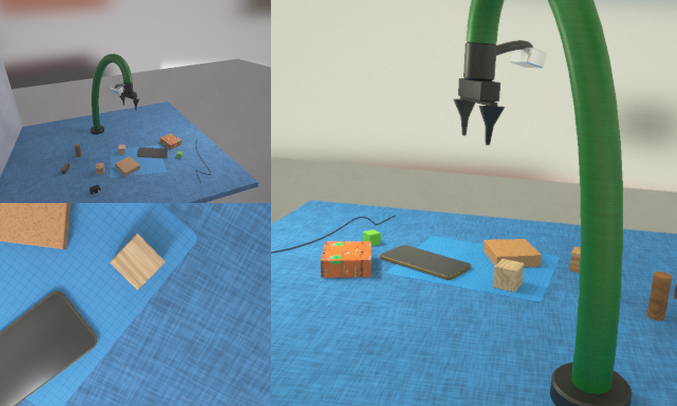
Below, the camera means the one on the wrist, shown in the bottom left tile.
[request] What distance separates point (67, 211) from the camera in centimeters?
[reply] 33.2 cm
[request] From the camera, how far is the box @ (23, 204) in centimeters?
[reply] 32.0 cm
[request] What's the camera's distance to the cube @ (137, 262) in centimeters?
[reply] 31.8 cm
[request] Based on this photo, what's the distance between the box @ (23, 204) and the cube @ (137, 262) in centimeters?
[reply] 12.7 cm
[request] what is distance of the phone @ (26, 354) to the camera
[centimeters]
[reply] 35.9 cm
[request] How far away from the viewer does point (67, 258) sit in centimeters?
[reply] 35.3 cm
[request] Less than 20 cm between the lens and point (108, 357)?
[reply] no
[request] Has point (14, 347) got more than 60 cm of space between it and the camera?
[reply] no
